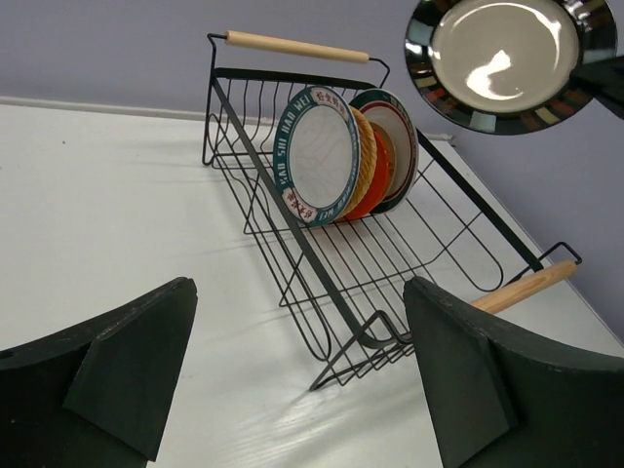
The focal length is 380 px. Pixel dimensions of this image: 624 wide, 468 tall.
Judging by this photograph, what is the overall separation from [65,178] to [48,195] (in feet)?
0.117

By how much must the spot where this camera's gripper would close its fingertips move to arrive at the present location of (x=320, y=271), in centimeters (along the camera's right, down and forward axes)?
(1.1, 1.4, 20.6)

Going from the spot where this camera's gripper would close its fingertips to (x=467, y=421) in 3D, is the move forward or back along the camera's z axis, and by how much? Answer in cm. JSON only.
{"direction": "back", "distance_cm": 5.8}

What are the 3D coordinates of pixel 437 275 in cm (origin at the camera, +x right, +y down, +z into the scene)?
(20.3, 6.0, 63.2)

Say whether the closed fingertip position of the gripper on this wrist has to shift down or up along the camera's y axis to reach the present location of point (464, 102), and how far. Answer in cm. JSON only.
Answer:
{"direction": "up", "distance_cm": 17.2}

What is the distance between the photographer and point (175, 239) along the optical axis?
0.498 metres

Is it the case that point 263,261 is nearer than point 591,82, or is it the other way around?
point 591,82

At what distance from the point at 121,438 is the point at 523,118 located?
1.505 feet

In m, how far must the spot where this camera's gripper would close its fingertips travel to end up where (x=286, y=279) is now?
0.367

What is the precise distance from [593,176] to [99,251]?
2.902 ft

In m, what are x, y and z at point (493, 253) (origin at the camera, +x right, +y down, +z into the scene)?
(0.342, 0.028, 0.725)

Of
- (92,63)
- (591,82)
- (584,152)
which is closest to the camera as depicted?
(591,82)

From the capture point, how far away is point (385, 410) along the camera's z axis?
44.5 cm

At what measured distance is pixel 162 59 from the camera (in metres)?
0.616

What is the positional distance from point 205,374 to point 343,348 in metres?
0.156

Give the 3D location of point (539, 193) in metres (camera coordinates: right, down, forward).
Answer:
(0.508, -0.104, 0.855)

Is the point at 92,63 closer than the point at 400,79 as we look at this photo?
Yes

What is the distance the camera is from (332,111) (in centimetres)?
52.1

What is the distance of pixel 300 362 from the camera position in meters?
0.446

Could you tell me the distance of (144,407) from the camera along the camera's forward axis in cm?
10.5

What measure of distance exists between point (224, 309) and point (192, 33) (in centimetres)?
44.5

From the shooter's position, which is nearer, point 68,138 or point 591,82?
point 591,82

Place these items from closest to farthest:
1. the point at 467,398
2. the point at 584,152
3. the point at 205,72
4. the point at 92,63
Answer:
the point at 467,398 < the point at 92,63 < the point at 205,72 < the point at 584,152

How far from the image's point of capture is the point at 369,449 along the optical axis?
16.12 inches

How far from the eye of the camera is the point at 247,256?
1.703 feet

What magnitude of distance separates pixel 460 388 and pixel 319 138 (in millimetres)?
505

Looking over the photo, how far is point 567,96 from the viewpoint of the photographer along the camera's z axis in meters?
0.407
